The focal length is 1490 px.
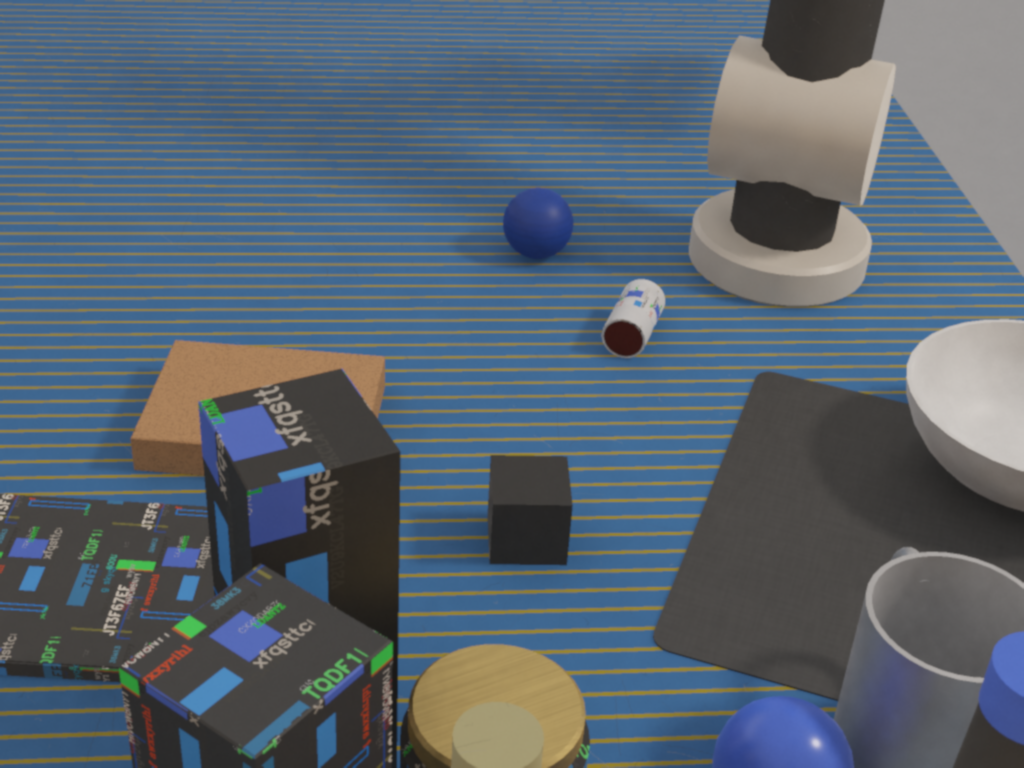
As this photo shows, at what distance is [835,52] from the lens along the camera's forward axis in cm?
108.7

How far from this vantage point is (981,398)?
1041 mm

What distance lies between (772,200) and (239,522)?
24.52 inches

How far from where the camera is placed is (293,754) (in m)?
0.539

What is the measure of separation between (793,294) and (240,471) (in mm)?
627

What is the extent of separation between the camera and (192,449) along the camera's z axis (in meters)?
0.941

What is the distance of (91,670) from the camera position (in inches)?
31.53

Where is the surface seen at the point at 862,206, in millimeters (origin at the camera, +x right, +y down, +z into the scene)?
(308, -156, 1308)

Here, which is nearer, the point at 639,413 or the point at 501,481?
the point at 501,481

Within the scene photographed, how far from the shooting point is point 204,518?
904mm

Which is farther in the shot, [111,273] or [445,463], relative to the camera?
[111,273]

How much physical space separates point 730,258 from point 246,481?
61.6 cm

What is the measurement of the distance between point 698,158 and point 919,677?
75.4cm

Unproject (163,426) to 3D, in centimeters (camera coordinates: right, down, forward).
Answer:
(-22.3, 2.7, 95.0)

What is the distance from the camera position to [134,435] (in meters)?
0.941

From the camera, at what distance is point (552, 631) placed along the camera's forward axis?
33.65 inches

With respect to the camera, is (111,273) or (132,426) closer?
(132,426)
